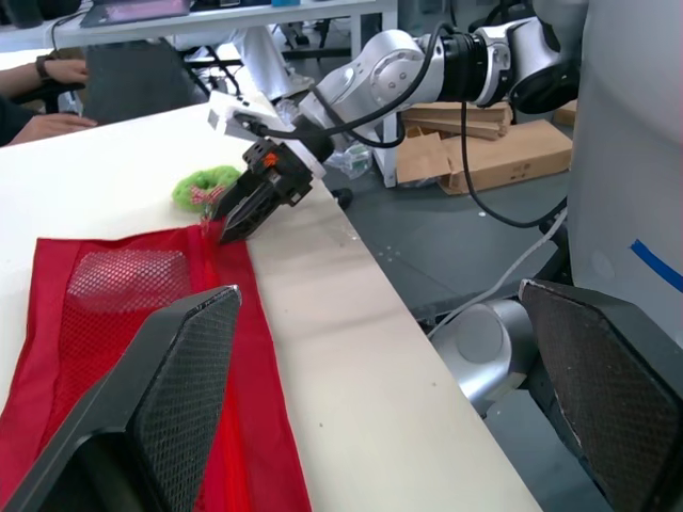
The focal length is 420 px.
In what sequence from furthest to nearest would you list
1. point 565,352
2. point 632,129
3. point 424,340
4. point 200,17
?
point 200,17
point 424,340
point 632,129
point 565,352

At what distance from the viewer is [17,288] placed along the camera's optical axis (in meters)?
0.349

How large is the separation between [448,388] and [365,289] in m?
0.101

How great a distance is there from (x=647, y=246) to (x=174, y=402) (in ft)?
0.841

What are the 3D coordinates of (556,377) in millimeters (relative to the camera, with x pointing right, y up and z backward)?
(45, -25, -89)

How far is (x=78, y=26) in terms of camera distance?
1.073 metres

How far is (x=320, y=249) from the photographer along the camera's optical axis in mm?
370

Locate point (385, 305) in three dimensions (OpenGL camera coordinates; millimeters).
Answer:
(32, -35, -323)

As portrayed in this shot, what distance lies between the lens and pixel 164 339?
6.9 cm

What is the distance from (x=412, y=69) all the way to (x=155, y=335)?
1.094 ft

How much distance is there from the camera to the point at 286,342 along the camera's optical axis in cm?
30.3

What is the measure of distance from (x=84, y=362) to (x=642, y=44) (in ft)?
1.247

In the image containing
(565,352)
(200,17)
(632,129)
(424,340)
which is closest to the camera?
(565,352)

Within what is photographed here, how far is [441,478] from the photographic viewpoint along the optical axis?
23.4 cm

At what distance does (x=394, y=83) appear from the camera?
348 mm

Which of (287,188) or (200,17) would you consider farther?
(200,17)

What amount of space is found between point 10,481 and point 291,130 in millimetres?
302

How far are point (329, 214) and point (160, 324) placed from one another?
0.331 m

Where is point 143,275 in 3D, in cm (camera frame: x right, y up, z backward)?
(-15.7, -1.3, -32.6)

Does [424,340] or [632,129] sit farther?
[424,340]

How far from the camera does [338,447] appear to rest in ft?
0.810

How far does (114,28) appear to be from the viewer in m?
1.047
